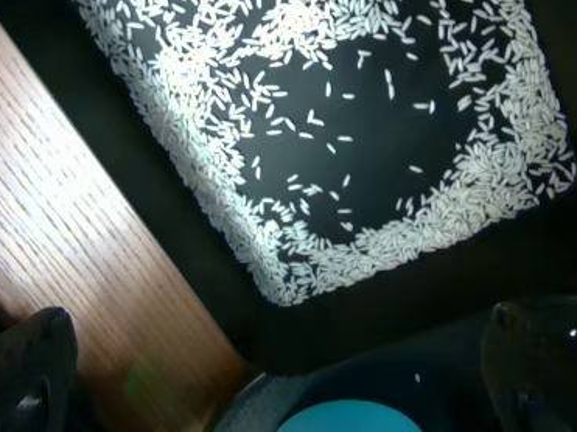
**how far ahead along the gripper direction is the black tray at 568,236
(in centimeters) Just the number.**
11.6

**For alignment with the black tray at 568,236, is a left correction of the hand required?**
no

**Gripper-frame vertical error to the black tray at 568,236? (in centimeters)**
down: 6.1

